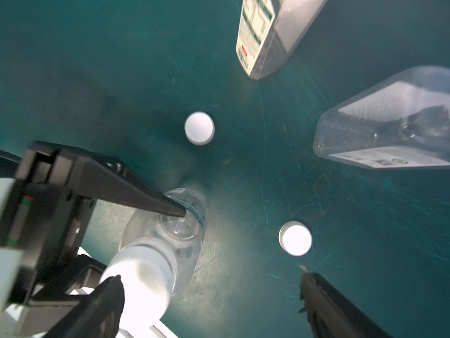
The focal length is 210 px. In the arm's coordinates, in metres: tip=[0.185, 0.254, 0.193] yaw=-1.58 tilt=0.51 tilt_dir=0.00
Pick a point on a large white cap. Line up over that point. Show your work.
Large white cap: at (142, 266)
Going straight down, the gripper lands at: (210, 218)
Offset right in the image ≈ -0.034 m
Offset up in the image ≈ 0.007 m (as if seen from straight overhead; perspective puts the point's pixel below the landing spot)
Image right, in the arm's axes = (cos(yaw), sin(yaw)) = (cos(-1.58), sin(-1.58)) = (-0.009, -1.000)
Image up, in the arm's axes = (-sin(yaw), cos(yaw)) = (1.000, -0.009)
Move = offset right × image right + offset up × image up = -0.034 × (-0.009, -1.000) + 0.007 × (1.000, -0.009) = (0.007, 0.034) m
Target = tip + move = (0.185, 0.254) + (0.007, 0.034) = (0.192, 0.288) m
Length of the move = √(0.007² + 0.034²) = 0.035 m
Lined up already (within 0.02 m)? 0.035 ≥ 0.02, so no
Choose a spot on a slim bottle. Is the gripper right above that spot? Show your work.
Slim bottle: at (425, 120)
Going straight down, the gripper lands at: (210, 218)
Offset right in the image ≈ 0.156 m
Offset up in the image ≈ 0.088 m
Image right, in the arm's axes = (cos(yaw), sin(yaw)) = (cos(-1.58), sin(-1.58)) = (-0.009, -1.000)
Image up, in the arm's axes = (-sin(yaw), cos(yaw)) = (1.000, -0.009)
Move = offset right × image right + offset up × image up = 0.156 × (-0.009, -1.000) + 0.088 × (1.000, -0.009) = (0.087, -0.157) m
Target = tip + move = (0.185, 0.254) + (0.087, -0.157) = (0.272, 0.097) m
Length of the move = √(0.087² + (-0.157)²) = 0.179 m
Lined up (within 0.02 m)? 0.179 ≥ 0.02, so no
